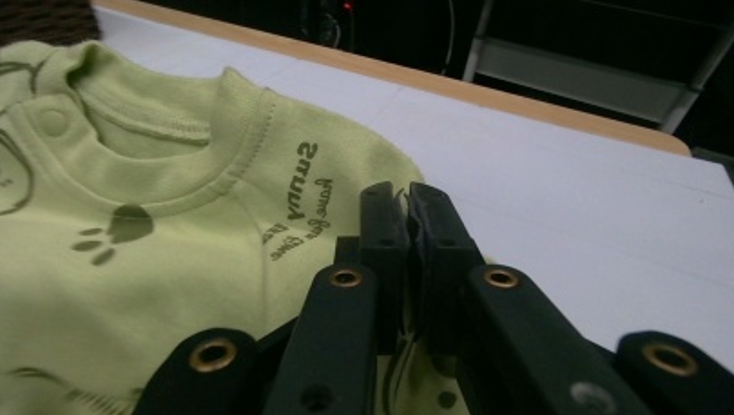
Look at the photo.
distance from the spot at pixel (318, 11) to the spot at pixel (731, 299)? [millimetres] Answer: roughly 1847mm
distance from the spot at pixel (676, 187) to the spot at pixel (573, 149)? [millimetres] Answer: roughly 77mm
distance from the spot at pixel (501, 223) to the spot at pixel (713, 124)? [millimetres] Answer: roughly 1608mm
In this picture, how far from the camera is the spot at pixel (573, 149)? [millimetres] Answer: roughly 324mm
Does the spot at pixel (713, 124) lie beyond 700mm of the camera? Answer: yes
